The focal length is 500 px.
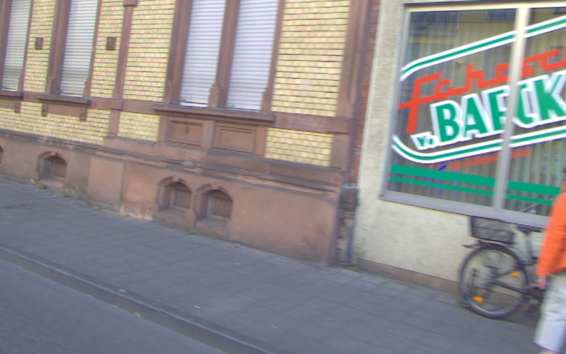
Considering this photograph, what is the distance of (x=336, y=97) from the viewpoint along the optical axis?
20.8ft

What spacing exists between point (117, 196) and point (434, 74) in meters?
5.35

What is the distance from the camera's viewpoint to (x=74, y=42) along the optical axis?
33.3 ft

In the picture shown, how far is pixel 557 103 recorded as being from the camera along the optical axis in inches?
197

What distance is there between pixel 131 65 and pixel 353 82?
13.9 feet

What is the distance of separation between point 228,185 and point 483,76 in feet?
11.9

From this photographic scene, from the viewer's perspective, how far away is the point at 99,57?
9385mm

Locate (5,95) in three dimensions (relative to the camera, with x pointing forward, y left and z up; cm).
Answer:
(1094, 568, 163)

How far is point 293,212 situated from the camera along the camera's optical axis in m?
6.44

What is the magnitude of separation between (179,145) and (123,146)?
122cm

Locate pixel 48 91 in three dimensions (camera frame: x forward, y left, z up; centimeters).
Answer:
(1026, 454, 161)

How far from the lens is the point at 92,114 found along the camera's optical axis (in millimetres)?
9433

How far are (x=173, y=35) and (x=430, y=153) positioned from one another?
4.54 metres

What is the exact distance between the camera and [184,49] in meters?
8.17

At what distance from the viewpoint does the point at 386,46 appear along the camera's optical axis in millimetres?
6120

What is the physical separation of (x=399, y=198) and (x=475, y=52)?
185 cm

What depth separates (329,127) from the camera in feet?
20.8

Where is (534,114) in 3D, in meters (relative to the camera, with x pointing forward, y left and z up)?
(5.39, -2.82, 0.68)

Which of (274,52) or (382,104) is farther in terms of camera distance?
(274,52)

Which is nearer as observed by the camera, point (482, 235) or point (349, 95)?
point (482, 235)

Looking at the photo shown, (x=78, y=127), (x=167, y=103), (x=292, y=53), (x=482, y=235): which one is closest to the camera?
(x=482, y=235)

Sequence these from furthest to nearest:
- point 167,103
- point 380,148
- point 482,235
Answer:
point 167,103 > point 380,148 > point 482,235

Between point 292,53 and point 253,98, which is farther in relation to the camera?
point 253,98
